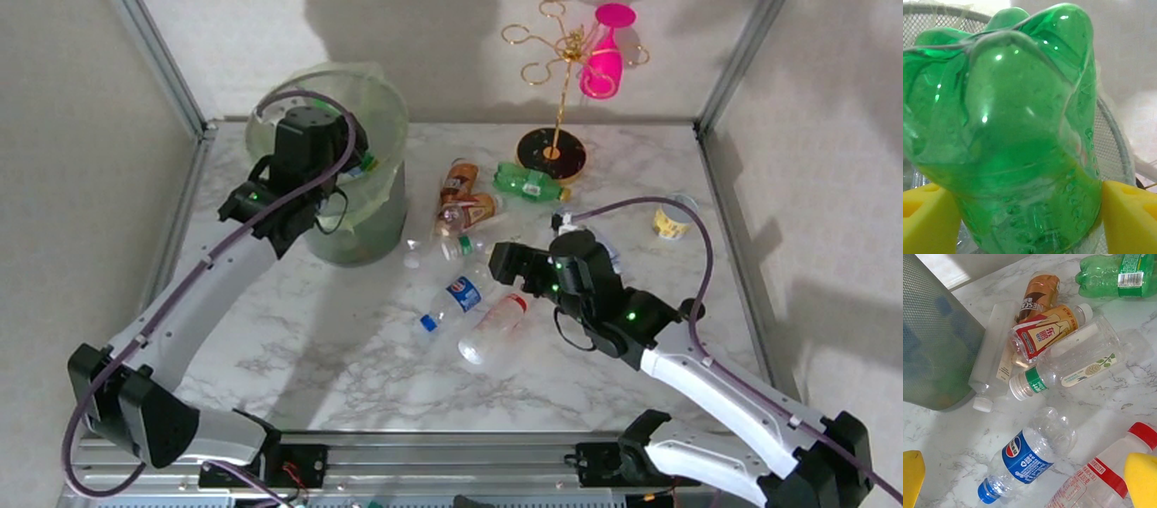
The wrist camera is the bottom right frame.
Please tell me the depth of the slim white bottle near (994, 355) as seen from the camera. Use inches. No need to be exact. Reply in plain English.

The estimated depth of the slim white bottle near (994, 355) from the camera is 14 inches.

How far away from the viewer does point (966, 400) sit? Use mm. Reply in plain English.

Point (966, 400) sits 412 millimeters from the camera.

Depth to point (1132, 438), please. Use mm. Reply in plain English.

The z-distance from the camera to point (1132, 438) is 224 millimeters.

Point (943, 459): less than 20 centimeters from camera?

no

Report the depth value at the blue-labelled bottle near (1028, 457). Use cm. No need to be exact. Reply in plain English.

From the viewpoint of this photo, the blue-labelled bottle near (1028, 457) is 24 centimeters away.

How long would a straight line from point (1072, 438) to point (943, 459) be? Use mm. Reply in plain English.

The distance of point (1072, 438) from point (943, 459) is about 263 millimeters.

